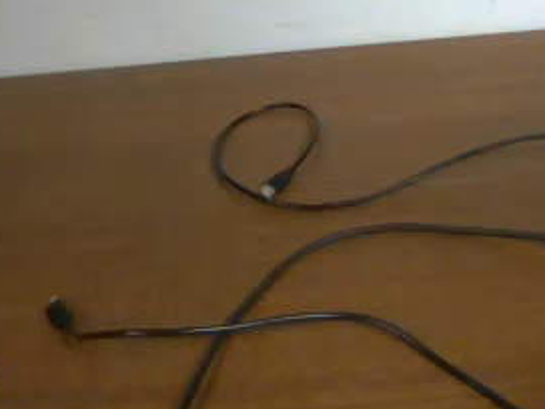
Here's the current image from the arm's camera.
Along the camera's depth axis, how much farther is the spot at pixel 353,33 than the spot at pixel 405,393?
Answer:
Around 12.3 inches deeper.
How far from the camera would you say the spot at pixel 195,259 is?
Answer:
Looks like 15.2 inches.
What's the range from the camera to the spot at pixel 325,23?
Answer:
Estimated at 23.6 inches.
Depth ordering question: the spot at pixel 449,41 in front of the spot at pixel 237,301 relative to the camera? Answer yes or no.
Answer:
no
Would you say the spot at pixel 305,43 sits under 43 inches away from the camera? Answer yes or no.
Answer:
yes
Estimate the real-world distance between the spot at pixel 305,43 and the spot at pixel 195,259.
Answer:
12.0 inches or so.
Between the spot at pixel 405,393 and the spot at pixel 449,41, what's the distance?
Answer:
They're about 15.4 inches apart.
